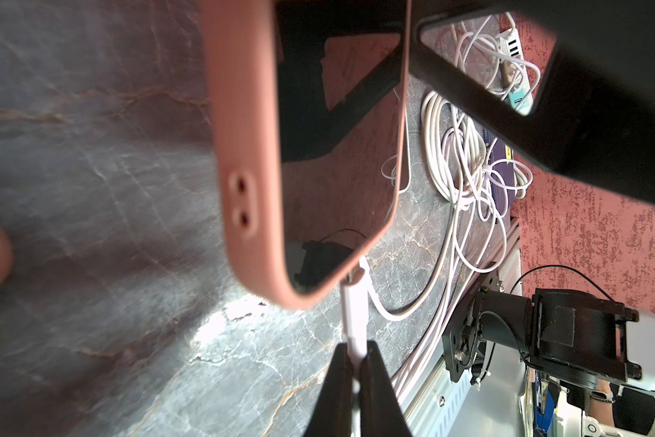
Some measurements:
**up/down in my cam frame to face the white plug at column 354, row 318
Tell me briefly.**
Move the hand up.

**What distance is the white plug at column 354, row 318 from the camera at? Answer in cm. A rough figure will do. Tell me briefly.**
I'd estimate 8 centimetres.

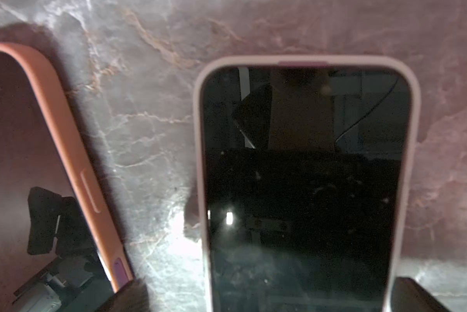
**up/down in my cam frame to face the pale-cased smartphone at column 301, row 180
Tell me briefly.**
Move the hand up.

**What distance is the pale-cased smartphone at column 301, row 180 from the camera at? Answer in cm. A rough figure will do. Tell me briefly.**
I'd estimate 10 centimetres.

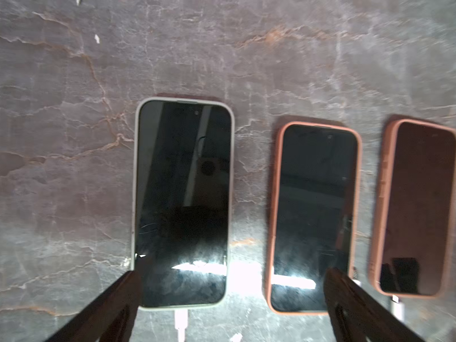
**What distance is the pale-cased phone at column 182, row 201 from the camera at? Answer in cm. A rough figure will do. Tell me briefly.**
I'd estimate 15 centimetres.

